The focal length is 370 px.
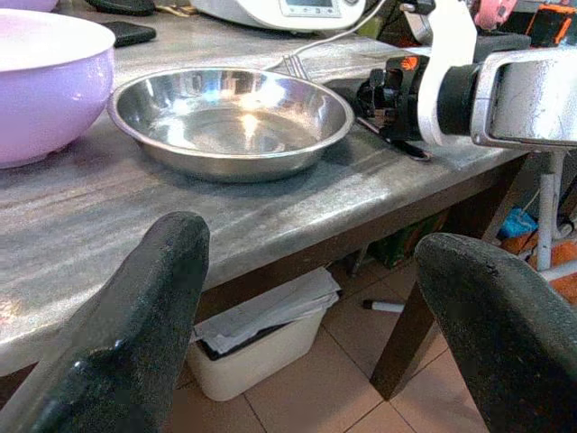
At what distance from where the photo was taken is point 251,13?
536mm

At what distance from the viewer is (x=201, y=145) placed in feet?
0.85

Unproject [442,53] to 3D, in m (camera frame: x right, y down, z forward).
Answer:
(0.100, -0.109, 0.243)

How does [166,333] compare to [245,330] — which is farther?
[245,330]

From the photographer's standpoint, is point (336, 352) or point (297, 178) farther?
point (336, 352)

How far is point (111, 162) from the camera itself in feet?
0.76

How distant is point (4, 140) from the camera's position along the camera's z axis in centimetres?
18.2

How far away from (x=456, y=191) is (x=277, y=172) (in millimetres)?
167

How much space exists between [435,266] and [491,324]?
25 mm

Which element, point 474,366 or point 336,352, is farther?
point 336,352

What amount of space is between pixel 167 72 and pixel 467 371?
0.28 meters

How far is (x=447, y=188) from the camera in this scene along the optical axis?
0.28 meters

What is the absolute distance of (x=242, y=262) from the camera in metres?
0.19

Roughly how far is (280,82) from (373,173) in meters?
0.12

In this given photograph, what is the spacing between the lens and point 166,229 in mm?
87

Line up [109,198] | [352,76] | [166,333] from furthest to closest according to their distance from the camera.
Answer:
[352,76] > [109,198] > [166,333]

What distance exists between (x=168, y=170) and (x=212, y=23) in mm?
482

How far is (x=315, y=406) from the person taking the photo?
84.5cm

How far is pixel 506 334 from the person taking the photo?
0.220ft

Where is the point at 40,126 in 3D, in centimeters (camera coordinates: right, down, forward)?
(-12.9, -4.6, 18.6)

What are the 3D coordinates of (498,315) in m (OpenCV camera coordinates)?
(0.039, 0.019, 0.069)

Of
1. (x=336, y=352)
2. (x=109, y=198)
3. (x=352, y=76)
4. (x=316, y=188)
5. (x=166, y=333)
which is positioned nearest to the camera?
(x=166, y=333)

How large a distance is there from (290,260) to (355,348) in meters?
0.85
